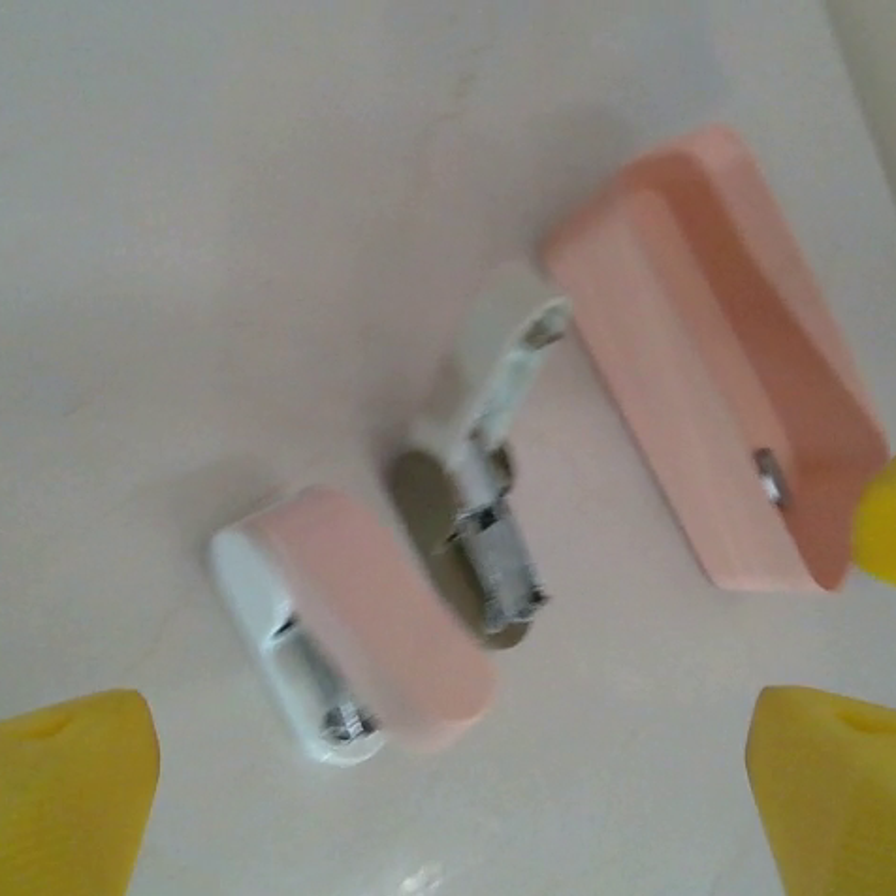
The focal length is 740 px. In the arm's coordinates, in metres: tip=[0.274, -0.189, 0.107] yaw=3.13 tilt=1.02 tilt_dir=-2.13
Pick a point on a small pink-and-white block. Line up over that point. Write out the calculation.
Small pink-and-white block: at (352, 622)
Spot straight below the gripper: (180, 732)
Offset right in the picture ≈ 0.020 m
Offset up in the picture ≈ 0.021 m
Picture right, in the arm's axes = (cos(yaw), sin(yaw)) = (cos(3.13), sin(3.13)) = (-1.000, 0.012)
Picture up, in the arm's axes = (-sin(yaw), cos(yaw)) = (-0.012, -1.000)
Move = offset right · picture right + offset up · picture up = 0.020 · (-1.000, 0.012) + 0.021 · (-0.012, -1.000) = (-0.020, -0.021) m
Target = tip + move = (0.274, -0.189) + (-0.020, -0.021) = (0.254, -0.210) m
Length of the move = √((-0.020)² + (-0.021)²) = 0.029 m
Lined up already (within 0.02 m)? 0.029 ≥ 0.02, so no
